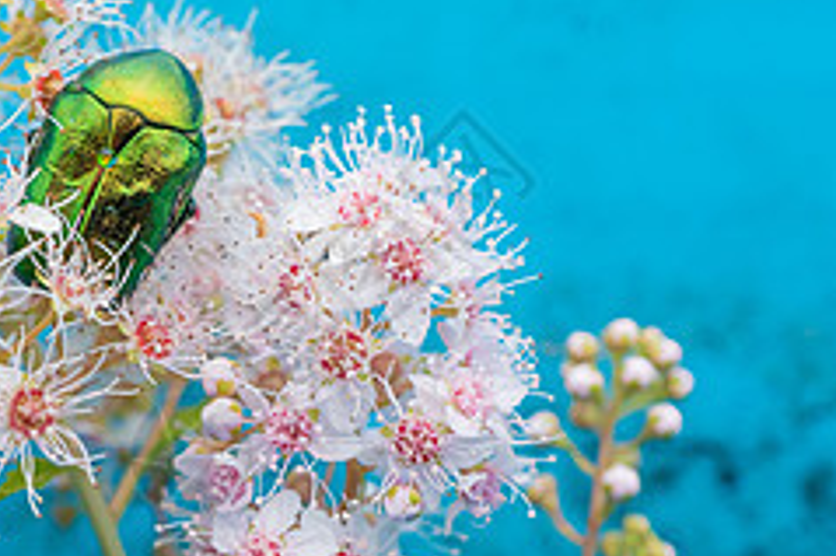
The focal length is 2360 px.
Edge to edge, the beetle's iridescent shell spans 12 millimetres.
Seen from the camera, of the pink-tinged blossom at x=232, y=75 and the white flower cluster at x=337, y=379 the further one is the pink-tinged blossom.
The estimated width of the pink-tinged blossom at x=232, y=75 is 16 millimetres.
